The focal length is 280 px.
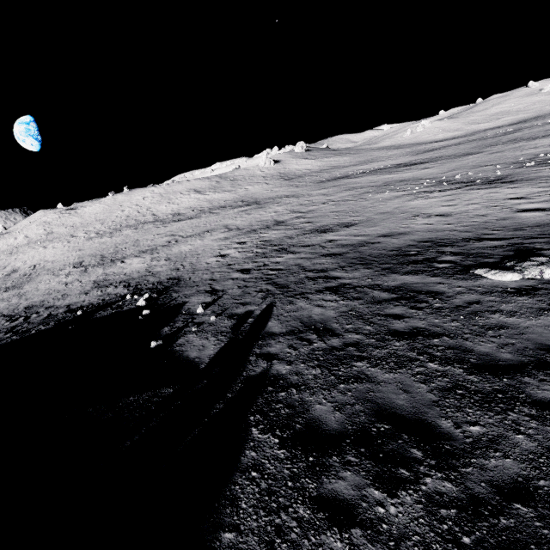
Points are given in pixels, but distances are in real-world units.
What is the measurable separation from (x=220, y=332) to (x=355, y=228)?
46.1 ft

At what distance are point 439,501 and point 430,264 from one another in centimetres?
967

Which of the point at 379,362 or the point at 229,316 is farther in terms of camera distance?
the point at 229,316

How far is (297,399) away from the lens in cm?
592

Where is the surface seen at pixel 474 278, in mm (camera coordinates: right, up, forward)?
(6993, -105, 9625)

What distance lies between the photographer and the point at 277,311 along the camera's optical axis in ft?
33.5

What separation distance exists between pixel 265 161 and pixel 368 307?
71.2 meters

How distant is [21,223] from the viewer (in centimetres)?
7925

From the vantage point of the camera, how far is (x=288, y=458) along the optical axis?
4645mm

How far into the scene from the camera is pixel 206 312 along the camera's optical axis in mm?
11359

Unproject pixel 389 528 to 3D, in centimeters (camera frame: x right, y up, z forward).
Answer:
(145, -322, 348)

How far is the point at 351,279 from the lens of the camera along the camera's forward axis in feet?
38.4

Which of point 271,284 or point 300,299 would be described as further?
point 271,284

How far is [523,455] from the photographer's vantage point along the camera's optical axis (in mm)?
4035

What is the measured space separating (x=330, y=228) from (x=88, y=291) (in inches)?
743

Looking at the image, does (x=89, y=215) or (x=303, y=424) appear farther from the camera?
(x=89, y=215)

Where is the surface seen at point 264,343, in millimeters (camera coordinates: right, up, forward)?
(-325, -2067, 8320)

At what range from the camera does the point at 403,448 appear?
176 inches

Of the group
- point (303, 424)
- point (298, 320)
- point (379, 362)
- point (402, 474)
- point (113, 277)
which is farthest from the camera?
point (113, 277)

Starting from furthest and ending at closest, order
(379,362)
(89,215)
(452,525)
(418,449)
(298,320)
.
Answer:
1. (89,215)
2. (298,320)
3. (379,362)
4. (418,449)
5. (452,525)

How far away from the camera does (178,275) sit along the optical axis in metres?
18.7

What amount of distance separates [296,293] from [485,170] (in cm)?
2893

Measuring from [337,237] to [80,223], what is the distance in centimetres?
5742
